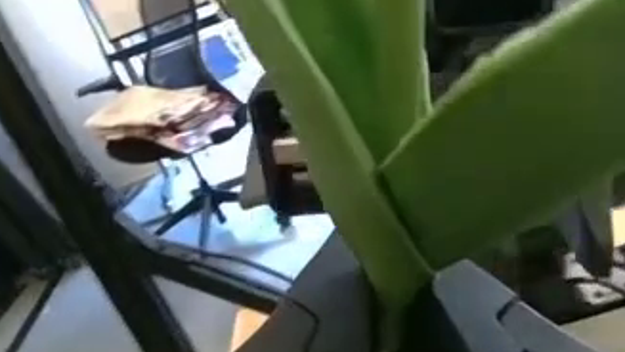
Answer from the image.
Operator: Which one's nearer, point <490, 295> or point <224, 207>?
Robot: That would be point <490, 295>.
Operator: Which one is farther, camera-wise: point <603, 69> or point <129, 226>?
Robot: It would be point <129, 226>.
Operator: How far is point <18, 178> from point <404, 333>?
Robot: I'd say 308.8 cm.
